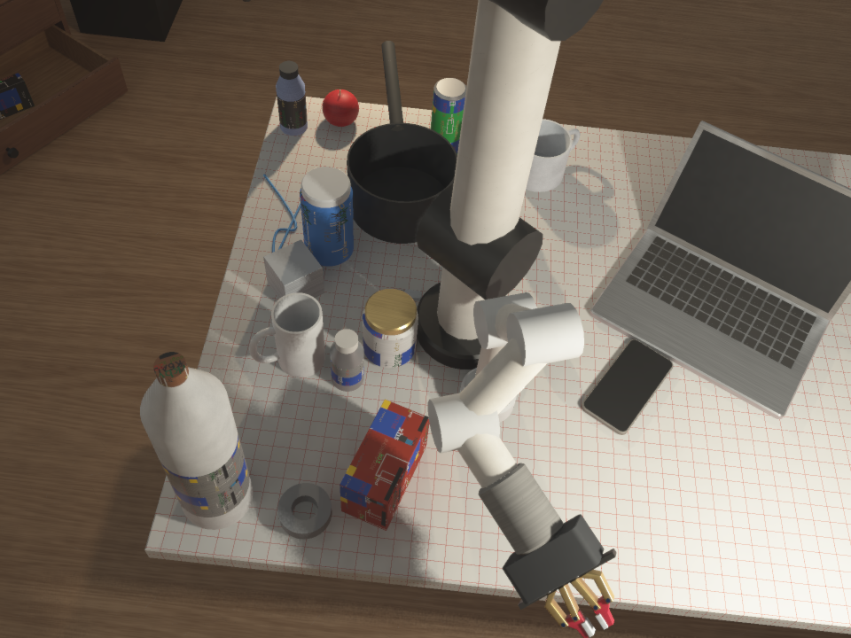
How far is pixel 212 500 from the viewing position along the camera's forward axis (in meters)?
0.946

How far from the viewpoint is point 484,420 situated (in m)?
0.858

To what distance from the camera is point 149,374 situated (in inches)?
74.33

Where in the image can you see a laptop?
[737, 269]

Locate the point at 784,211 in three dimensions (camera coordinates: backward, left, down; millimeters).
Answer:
(-1214, -523, -157)

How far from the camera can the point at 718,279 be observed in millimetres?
1273

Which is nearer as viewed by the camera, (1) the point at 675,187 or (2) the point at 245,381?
(2) the point at 245,381

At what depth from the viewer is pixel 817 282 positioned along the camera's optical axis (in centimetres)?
122.9

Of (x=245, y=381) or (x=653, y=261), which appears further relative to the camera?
(x=653, y=261)

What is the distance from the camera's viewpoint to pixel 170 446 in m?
0.831

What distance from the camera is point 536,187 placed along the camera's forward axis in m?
1.365

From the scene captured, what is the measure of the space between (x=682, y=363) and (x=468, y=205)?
0.442 meters

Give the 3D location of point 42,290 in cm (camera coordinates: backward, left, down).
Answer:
(-200.2, 91.8, -6.9)

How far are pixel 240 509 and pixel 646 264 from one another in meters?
0.700

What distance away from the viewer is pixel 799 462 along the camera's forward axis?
1117 mm

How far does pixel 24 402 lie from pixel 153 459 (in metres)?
0.329

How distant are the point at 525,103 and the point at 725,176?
543 millimetres
